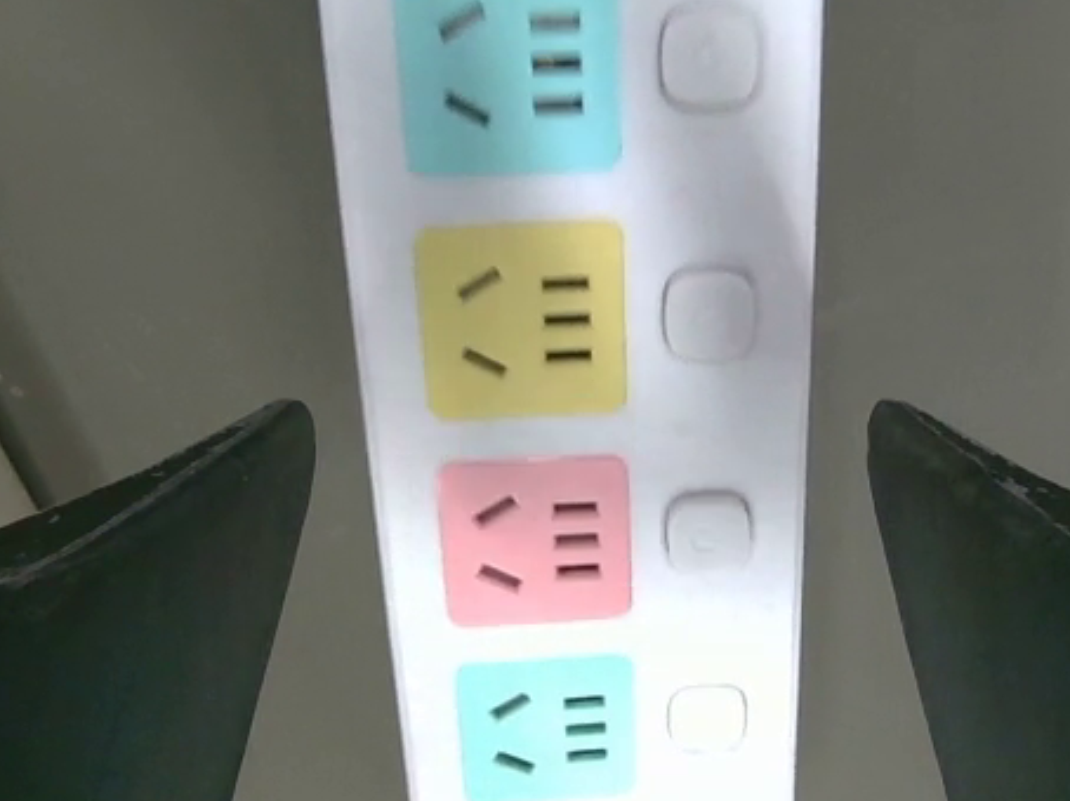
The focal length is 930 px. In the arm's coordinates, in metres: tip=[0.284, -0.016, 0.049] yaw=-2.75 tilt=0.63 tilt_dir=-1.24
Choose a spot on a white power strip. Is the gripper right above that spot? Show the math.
White power strip: at (566, 309)
Spot straight below the gripper: (583, 344)
Gap right in the picture ≈ -0.004 m
Gap up in the picture ≈ 0.024 m
Picture right, in the arm's axes = (cos(yaw), sin(yaw)) = (cos(-2.75), sin(-2.75)) = (-0.924, -0.382)
Picture up, in the arm's axes = (-sin(yaw), cos(yaw)) = (0.382, -0.924)
Move = gap right × picture right + gap up × picture up = -0.004 × (-0.924, -0.382) + 0.024 × (0.382, -0.924) = (0.013, -0.021) m
New position = tip + move = (0.284, -0.016) + (0.013, -0.021) = (0.297, -0.037) m
Distance to move = √(0.013² + (-0.021)²) = 0.025 m
Lined up (within 0.02 m)? 0.025 ≥ 0.02, so no
